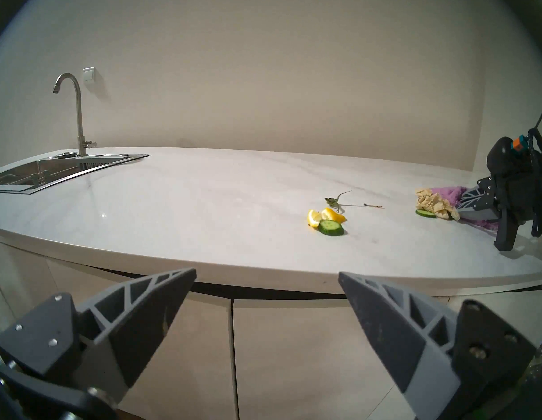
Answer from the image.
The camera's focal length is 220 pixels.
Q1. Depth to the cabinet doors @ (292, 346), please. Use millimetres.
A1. 175

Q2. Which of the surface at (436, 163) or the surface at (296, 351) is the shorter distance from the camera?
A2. surface at (296, 351)

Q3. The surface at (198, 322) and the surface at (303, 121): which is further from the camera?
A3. surface at (303, 121)

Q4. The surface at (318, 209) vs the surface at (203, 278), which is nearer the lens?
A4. surface at (203, 278)

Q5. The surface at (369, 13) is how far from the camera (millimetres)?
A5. 848

